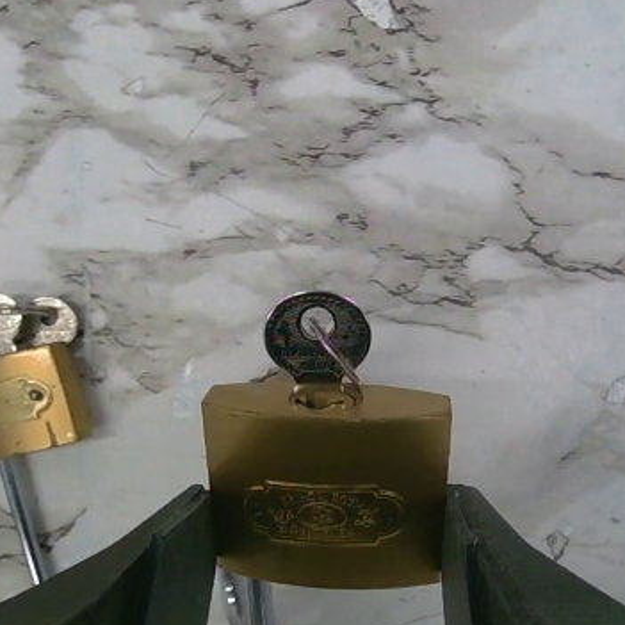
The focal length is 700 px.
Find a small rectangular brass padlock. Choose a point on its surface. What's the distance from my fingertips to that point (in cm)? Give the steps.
Where the fingertips would meet: pixel (328, 502), depth: about 14.9 cm
Small rectangular brass padlock: pixel (326, 463), depth: about 13.0 cm
Forward = object depth - fingertip depth = 13.0 - 14.9 = -1.9 cm
Right of the fingertips: about 0.1 cm
Down from the fingertips: about -0.9 cm
Distance = sqrt(forward^2 + right^2 + down^2) = sqrt((-1.9)^2 + 0.1^2 + (-0.9)^2) = 2.1 cm
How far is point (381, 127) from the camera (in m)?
0.183
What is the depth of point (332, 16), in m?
0.180
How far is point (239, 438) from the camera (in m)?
0.133
